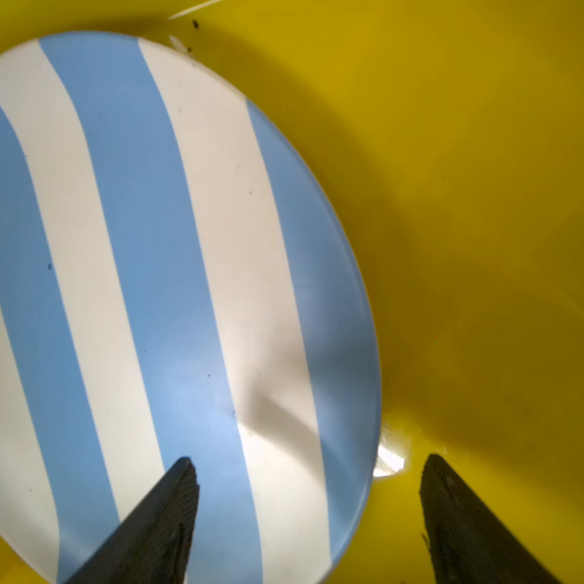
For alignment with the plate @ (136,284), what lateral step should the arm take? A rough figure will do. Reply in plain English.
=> Centering the tool tip on the plate @ (136,284) calls for a sideways translation of 2 inches left.
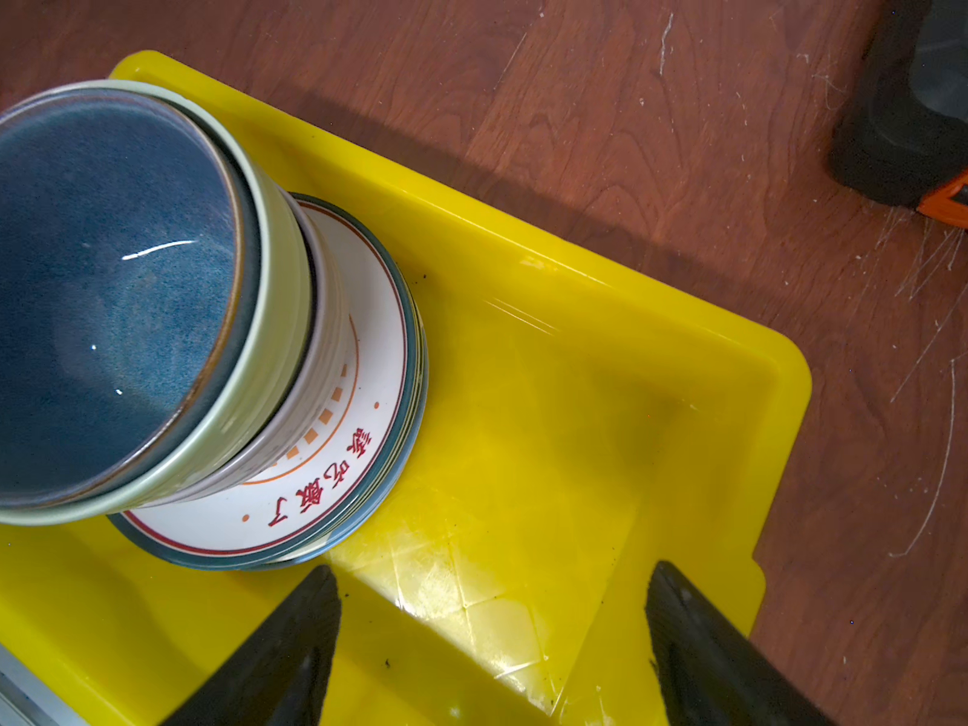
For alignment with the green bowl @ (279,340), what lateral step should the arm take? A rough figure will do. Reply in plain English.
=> Centering the tool tip on the green bowl @ (279,340) calls for a sideways translation of 3 inches left.
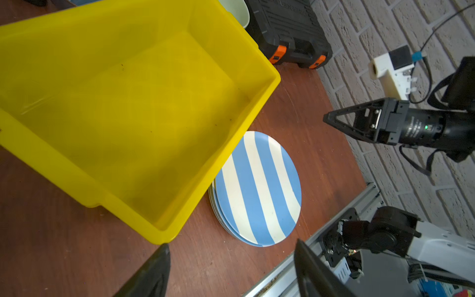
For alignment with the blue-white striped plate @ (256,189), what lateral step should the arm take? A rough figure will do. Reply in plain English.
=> Centering the tool tip on the blue-white striped plate calls for a sideways translation of 2 inches right.
